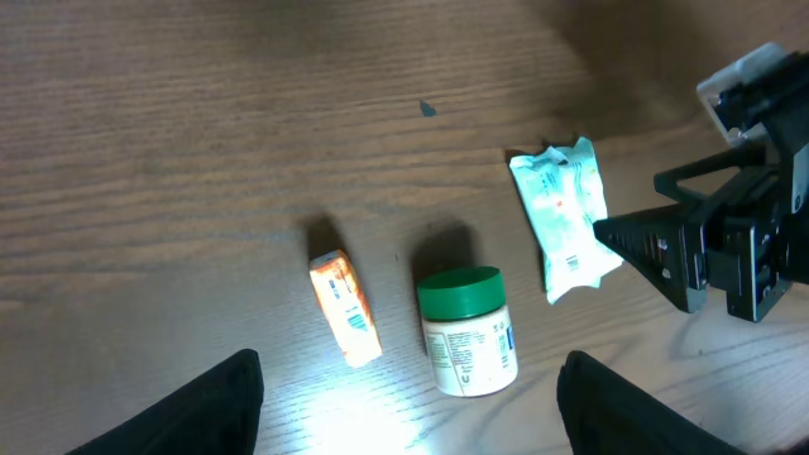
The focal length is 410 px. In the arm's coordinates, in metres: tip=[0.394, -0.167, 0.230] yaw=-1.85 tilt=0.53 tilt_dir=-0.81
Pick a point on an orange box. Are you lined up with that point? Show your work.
Orange box: pixel (341, 297)
Where the gripper would land: (326, 276)
Error right in the image ≈ 0.010 m
Error up in the image ≈ -0.015 m
Image right, in the arm's axes = (cos(yaw), sin(yaw)) = (cos(-1.85), sin(-1.85)) = (-0.276, -0.961)
Image up, in the arm's axes = (-sin(yaw), cos(yaw)) = (0.961, -0.276)
Move = error right · image right + error up · image up = 0.010 · (-0.276, -0.961) + (-0.015) · (0.961, -0.276) = (-0.017, -0.005) m
Goal = tip + move = (0.394, -0.167) + (-0.017, -0.005) = (0.377, -0.172) m
Distance to move = √((-0.017)² + (-0.005)²) = 0.018 m
Lined up (within 0.02 m)? 0.018 < 0.02, so yes
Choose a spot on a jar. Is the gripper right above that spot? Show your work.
Jar: pixel (462, 295)
Where the gripper would land: (326, 276)
Error right in the image ≈ 0.092 m
Error up in the image ≈ -0.014 m
Image right, in the arm's axes = (cos(yaw), sin(yaw)) = (cos(-1.85), sin(-1.85)) = (-0.276, -0.961)
Image up, in the arm's axes = (-sin(yaw), cos(yaw)) = (0.961, -0.276)
Move = error right · image right + error up · image up = 0.092 · (-0.276, -0.961) + (-0.014) · (0.961, -0.276) = (-0.039, -0.085) m
Goal = tip + move = (0.394, -0.167) + (-0.039, -0.085) = (0.355, -0.252) m
Distance to move = √((-0.039)² + (-0.085)²) = 0.094 m
Lined up (within 0.02 m)? 0.094 ≥ 0.02, so no
